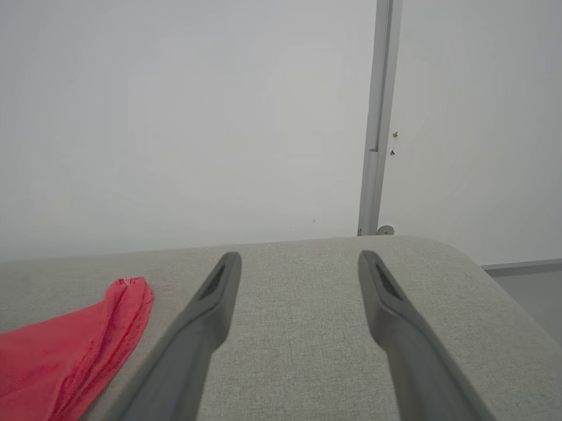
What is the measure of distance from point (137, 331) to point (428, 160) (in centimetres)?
64.9

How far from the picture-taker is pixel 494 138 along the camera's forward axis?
0.653 metres

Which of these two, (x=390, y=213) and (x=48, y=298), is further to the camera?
(x=390, y=213)

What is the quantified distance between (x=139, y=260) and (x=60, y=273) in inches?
4.12

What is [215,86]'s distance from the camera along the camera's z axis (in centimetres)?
50.7

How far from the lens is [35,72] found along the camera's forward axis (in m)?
0.467

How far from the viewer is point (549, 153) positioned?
0.687m

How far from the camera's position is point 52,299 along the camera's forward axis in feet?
1.191

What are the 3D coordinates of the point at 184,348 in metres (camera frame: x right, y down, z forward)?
(-0.026, 0.038, 0.080)

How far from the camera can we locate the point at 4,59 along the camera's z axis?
0.454 m

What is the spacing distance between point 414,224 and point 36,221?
0.828 m

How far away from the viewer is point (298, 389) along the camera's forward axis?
25.0cm

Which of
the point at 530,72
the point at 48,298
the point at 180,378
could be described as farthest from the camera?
the point at 530,72

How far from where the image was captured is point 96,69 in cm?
47.7

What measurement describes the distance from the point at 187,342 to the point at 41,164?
609 millimetres

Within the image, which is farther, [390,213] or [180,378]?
[390,213]

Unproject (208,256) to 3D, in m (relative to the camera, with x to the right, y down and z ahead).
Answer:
(-0.109, 0.069, 0.444)

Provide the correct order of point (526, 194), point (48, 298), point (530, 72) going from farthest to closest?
point (526, 194) → point (530, 72) → point (48, 298)

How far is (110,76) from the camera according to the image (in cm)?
48.3

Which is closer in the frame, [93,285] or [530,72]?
[93,285]

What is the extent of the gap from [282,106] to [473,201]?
1.802 feet

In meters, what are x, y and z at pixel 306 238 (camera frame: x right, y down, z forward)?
(0.057, 0.063, 0.652)

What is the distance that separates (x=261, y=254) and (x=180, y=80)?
12.78 inches
